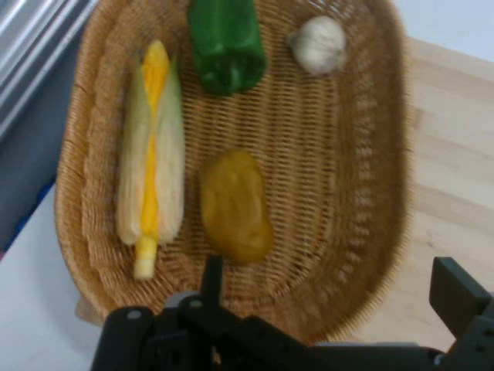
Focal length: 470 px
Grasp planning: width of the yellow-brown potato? Roughly 0.052m
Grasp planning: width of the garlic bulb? Roughly 0.048m
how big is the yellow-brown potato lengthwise Roughly 0.090m
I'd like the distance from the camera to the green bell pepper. Roughly 0.384m
